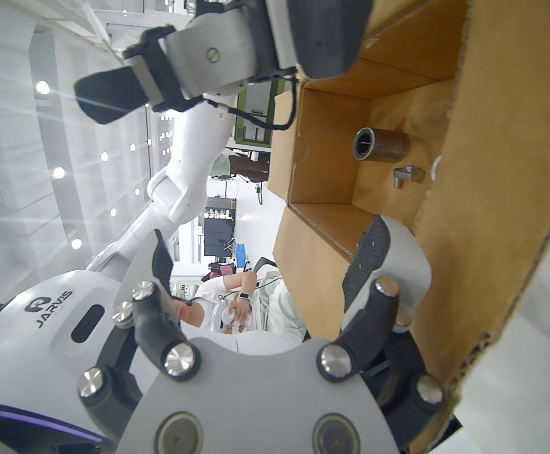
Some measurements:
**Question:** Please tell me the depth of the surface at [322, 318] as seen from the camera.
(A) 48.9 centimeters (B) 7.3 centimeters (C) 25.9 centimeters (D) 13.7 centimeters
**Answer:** C

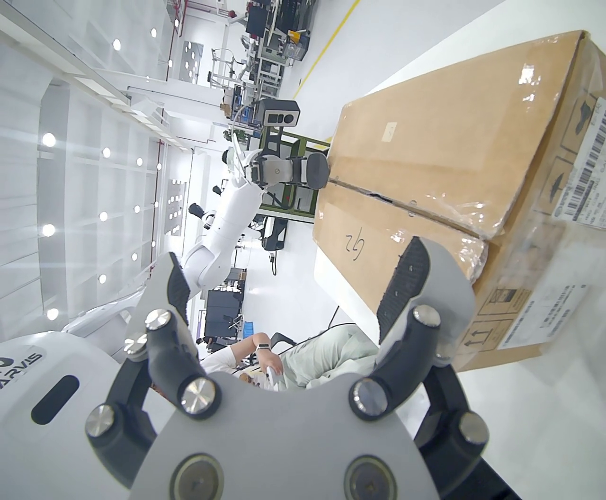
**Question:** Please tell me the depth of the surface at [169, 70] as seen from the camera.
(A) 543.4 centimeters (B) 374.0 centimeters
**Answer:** A

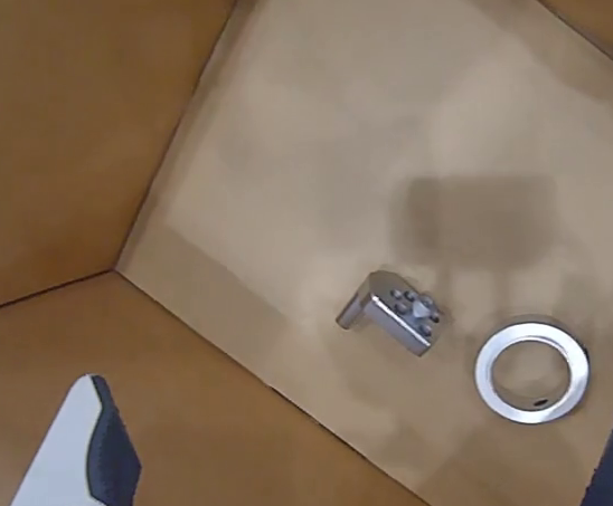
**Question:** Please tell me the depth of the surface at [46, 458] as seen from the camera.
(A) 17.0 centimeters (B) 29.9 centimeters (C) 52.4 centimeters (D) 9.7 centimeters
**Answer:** D

